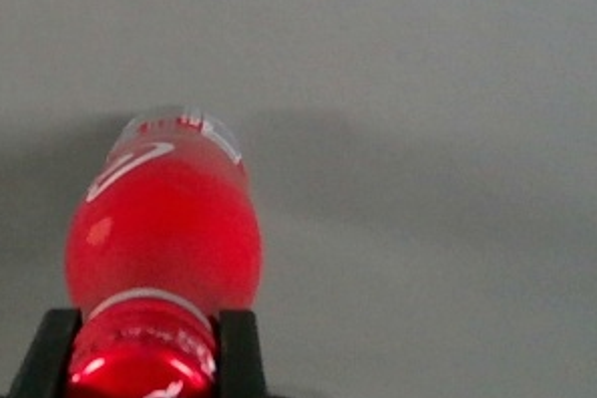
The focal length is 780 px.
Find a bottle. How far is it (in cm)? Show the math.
Pixel: (163, 238)
Endpoints: (72, 294), (252, 298)
Size in the image = √((252 - 72)² + (298 - 294)²) = 180 px
Actual size ≈ 3.9 cm
Distance from the camera = focal length · actual size / size in the image = 780 · 3.9 / 180 = 16.9 cm
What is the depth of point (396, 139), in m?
0.37
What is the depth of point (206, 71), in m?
0.36
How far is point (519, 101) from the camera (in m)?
0.36
